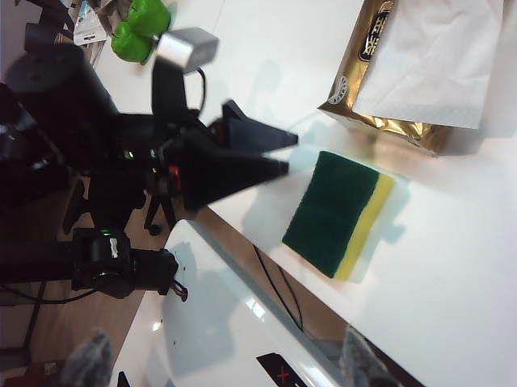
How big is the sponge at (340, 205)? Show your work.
True size ≈ 10.0 cm
Endpoints: (314, 265), (358, 164)
Size in the image = sqrt((358 - 314)^2 + (265 - 164)^2) = 110 px
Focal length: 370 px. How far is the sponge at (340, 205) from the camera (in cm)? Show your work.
Distance from the camera = focal length * true size / size in the image = 370 * 10.0 / 110 = 33.6 cm
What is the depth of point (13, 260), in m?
0.43
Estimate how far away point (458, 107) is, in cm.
25.3
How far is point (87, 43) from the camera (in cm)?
117.7
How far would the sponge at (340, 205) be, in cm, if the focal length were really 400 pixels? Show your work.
Distance from the camera = focal length * true size / size in the image = 400 * 10.0 / 110 = 36.4 cm
